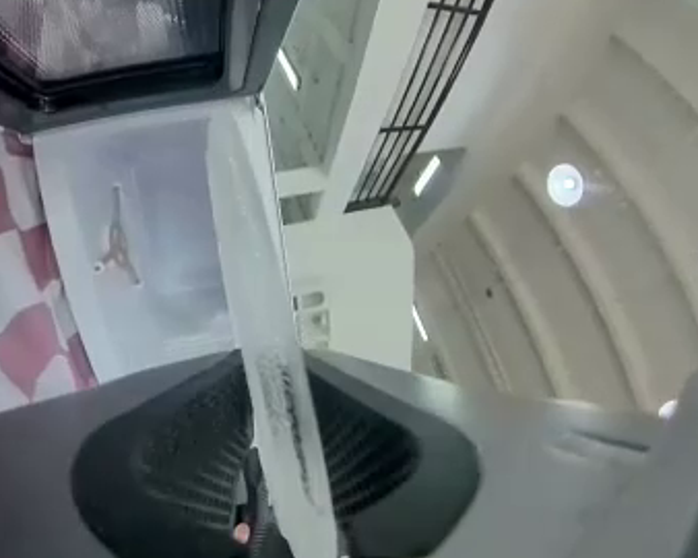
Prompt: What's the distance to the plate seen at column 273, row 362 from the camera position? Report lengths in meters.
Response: around 0.107 m

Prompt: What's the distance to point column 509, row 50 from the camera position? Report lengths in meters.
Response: around 2.522 m

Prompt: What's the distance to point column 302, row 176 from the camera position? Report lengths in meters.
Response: around 3.370 m

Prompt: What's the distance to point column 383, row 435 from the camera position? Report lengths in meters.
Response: around 0.080 m

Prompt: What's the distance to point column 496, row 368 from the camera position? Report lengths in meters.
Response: around 5.015 m

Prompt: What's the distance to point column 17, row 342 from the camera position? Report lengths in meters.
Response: around 0.165 m

